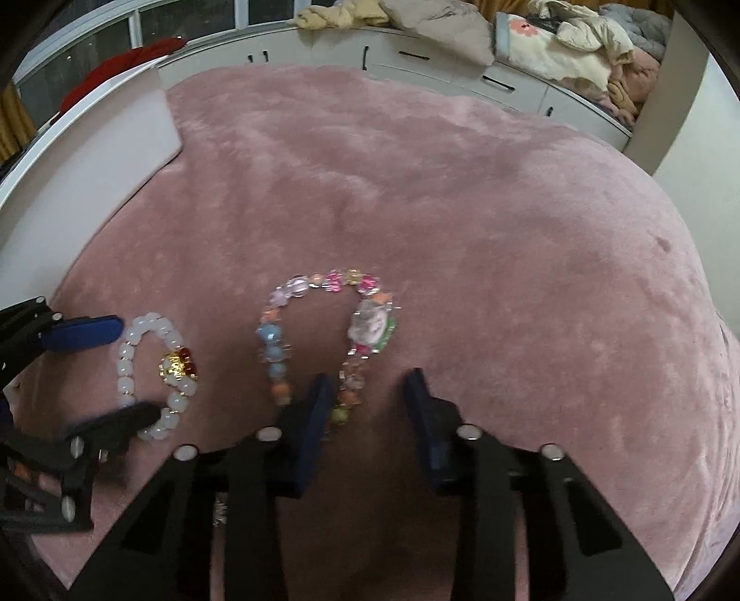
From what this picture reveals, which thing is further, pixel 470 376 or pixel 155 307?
pixel 155 307

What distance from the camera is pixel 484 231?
134mm

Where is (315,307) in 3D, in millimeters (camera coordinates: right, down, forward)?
(-26, 0, 136)

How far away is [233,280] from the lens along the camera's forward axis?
0.454ft

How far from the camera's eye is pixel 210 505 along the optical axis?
0.056m

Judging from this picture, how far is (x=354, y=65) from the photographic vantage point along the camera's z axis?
0.935 metres

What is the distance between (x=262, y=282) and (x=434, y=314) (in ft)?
0.286

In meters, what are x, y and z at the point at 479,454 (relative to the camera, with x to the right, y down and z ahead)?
(0.030, 0.040, 0.065)

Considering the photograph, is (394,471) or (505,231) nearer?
(394,471)

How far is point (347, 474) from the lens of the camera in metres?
0.096

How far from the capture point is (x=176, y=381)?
11.4 cm

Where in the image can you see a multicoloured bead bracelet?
(324, 333)

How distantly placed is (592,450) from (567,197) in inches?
5.46

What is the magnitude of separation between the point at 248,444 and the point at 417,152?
0.198 meters

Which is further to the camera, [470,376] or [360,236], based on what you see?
[360,236]

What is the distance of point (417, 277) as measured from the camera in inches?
5.23

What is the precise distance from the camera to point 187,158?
18.0 centimetres

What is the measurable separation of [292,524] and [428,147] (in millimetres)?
238
